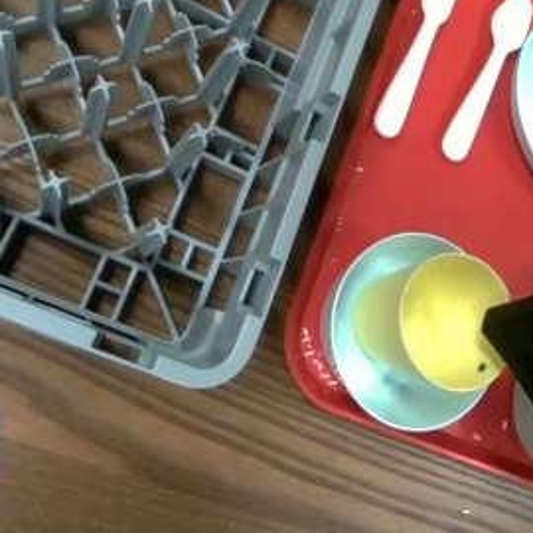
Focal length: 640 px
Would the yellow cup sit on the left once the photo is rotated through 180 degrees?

yes

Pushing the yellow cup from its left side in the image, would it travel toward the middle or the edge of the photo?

the edge

